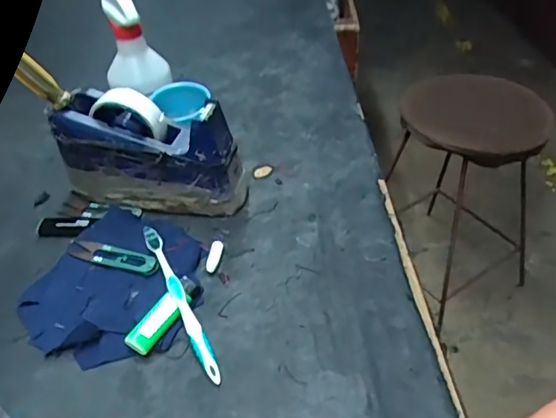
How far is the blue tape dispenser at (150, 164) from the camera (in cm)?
57.0
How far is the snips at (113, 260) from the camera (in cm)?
52.2
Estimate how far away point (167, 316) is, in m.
0.460
